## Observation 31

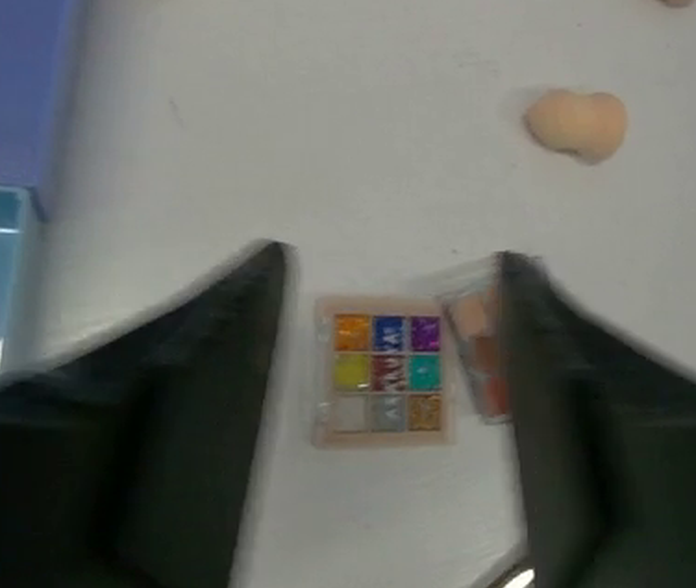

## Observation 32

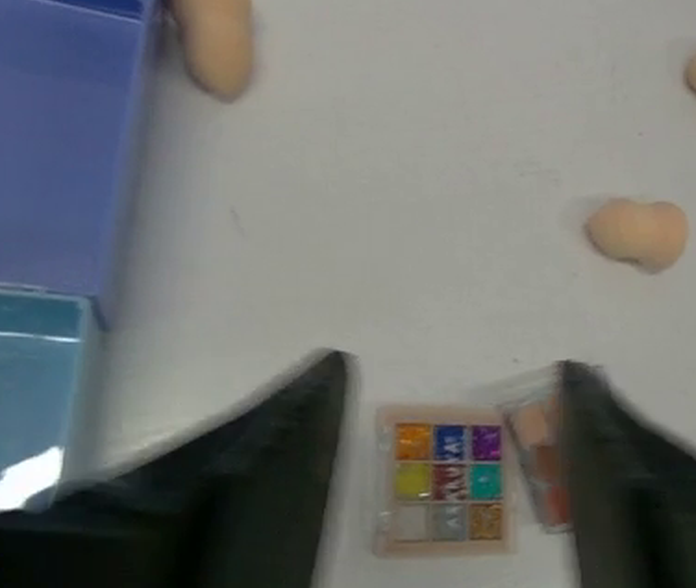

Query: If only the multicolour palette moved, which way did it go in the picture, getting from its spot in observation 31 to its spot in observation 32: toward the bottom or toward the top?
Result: Toward the bottom
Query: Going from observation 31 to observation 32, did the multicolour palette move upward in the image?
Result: No
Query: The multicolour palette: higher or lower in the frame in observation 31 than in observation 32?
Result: Higher
